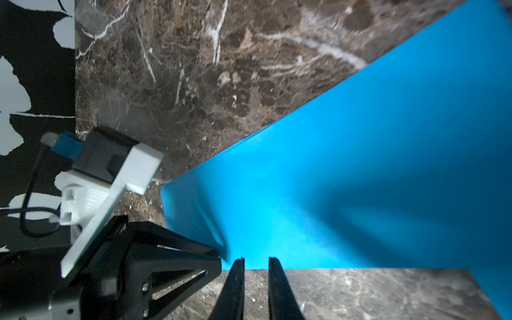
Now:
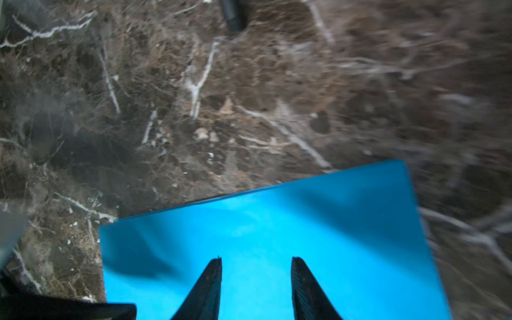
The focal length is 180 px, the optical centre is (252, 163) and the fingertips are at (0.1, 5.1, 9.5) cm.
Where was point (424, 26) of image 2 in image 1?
out of view
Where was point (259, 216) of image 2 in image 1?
[281, 147]
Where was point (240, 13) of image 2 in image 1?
out of view
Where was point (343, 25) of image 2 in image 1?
out of view
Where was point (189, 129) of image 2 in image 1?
[213, 77]
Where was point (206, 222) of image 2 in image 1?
[234, 167]
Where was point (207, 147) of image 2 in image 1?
[230, 91]
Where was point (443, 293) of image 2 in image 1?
out of view
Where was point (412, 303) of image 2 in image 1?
out of view
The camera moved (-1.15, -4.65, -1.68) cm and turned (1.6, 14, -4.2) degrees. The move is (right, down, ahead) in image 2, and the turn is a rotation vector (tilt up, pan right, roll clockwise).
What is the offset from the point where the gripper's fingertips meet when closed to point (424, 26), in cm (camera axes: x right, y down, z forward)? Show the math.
Same point in image 1: out of view, so can't triangulate
Depth by eye ≈ 12.0 cm
Right of the camera ≈ 11.5 cm
Down from the camera ≈ -8.6 cm
Offset = (right, down, depth) - fingertips = (11.5, -8.6, 12.0) - (0.1, 5.1, 9.5) = (11.4, -13.7, 2.5) cm
Is that point where the fingertips would close? no
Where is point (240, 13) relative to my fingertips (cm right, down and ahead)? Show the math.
Same point in image 1: out of view, so can't triangulate
Depth by eye ≈ 14.9 cm
Right of the camera ≈ -1.0 cm
Down from the camera ≈ -11.6 cm
Offset = (right, down, depth) - fingertips = (-1.0, -11.6, 14.9) - (0.1, 5.1, 9.5) = (-1.1, -16.7, 5.4) cm
Is that point where the fingertips would close? no
